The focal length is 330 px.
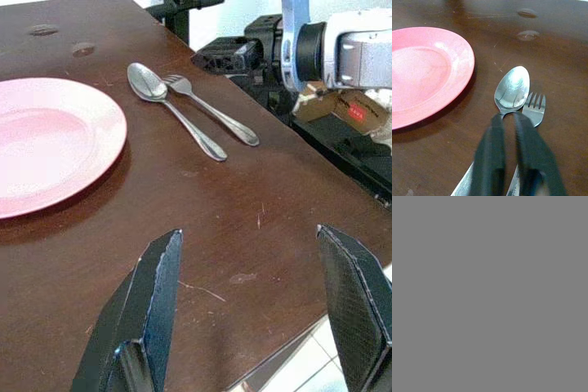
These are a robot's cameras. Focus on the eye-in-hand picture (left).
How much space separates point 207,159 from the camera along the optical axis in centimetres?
33.7

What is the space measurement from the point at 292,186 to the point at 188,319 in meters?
0.16

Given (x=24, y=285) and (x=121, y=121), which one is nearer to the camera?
(x=24, y=285)

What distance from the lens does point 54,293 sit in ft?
0.79

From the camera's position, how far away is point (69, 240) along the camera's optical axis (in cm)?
27.1

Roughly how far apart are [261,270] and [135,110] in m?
0.24

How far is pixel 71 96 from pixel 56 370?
0.29 m

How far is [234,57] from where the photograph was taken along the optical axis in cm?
28.7

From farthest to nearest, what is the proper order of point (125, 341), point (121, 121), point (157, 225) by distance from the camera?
1. point (121, 121)
2. point (157, 225)
3. point (125, 341)

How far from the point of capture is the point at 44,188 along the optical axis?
29.9 centimetres

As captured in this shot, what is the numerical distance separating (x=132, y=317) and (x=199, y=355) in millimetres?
165

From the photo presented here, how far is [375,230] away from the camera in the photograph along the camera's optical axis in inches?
11.07

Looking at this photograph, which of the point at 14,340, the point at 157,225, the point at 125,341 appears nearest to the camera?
the point at 125,341

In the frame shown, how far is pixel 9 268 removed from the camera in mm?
254

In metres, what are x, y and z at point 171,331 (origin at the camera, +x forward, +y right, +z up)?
(0.085, -0.006, -0.034)

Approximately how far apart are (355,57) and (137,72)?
0.26m

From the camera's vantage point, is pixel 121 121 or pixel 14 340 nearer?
pixel 14 340

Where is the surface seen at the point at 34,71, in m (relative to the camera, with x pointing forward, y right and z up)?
(0.447, -0.210, 0.163)

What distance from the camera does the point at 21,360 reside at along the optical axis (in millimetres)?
213

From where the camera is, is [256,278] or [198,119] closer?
[256,278]

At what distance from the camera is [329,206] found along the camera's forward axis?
0.980 ft

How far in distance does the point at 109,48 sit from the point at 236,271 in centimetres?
39.7

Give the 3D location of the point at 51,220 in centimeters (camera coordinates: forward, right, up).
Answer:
(28.2, -11.8, -2.0)
